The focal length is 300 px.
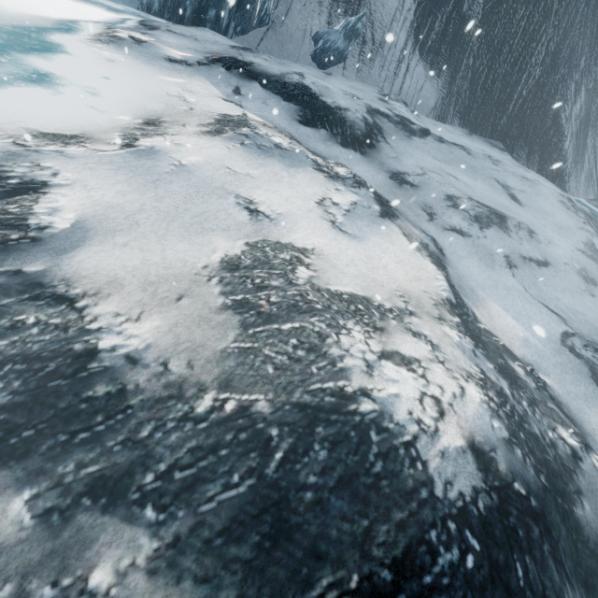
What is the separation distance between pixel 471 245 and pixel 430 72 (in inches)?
482

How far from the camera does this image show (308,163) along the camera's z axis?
428cm

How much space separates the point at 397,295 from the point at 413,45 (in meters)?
15.5

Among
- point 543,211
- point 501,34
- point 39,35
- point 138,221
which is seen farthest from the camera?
point 501,34

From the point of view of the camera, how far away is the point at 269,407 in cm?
151

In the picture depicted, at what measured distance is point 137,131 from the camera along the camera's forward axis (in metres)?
3.92

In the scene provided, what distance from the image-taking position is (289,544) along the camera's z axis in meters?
1.19

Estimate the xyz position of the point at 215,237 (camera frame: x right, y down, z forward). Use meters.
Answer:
(-0.75, -0.55, 2.67)

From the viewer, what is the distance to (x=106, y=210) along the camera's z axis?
8.39 feet

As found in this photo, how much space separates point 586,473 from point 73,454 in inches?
121

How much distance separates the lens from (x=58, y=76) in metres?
4.75

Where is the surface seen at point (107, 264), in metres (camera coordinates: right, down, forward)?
(-1.37, -0.24, 2.14)

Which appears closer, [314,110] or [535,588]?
[535,588]

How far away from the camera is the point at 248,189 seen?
3398mm

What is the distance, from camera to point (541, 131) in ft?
46.0

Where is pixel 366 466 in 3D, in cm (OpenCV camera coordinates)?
(30, 75, 134)

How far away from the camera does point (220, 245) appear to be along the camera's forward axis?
259 cm

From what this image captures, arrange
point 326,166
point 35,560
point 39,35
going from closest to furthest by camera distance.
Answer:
point 35,560 < point 326,166 < point 39,35

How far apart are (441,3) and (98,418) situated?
18.7 metres

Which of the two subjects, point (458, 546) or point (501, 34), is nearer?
point (458, 546)

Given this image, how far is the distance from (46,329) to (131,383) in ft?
2.25

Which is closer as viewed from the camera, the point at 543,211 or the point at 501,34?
the point at 543,211

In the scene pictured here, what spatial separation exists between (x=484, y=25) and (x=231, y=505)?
759 inches
